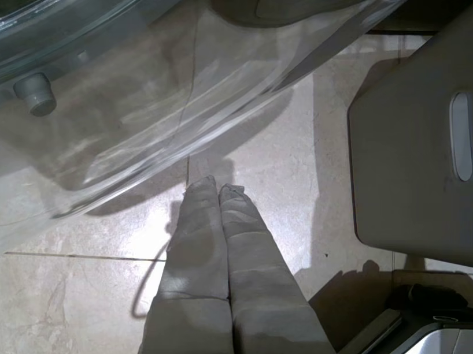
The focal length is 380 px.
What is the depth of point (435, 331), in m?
0.352
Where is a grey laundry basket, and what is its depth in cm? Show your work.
Pixel: (451, 121)
Opposite edges: (450, 23), (450, 261)
Span in the image = 261 - 23 = 238 px
Actual span: about 22.9 cm
Distance = focal length * actual span / span in the image = 380 * 22.9 / 238 = 36.6 cm
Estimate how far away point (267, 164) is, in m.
0.618
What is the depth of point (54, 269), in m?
0.614
